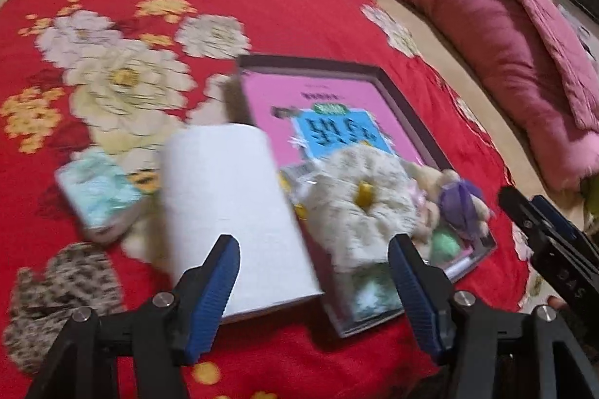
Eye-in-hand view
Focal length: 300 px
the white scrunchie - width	8 cm
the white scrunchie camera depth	19 cm
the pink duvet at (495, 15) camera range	61 cm
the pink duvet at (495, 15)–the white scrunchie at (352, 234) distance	75 cm
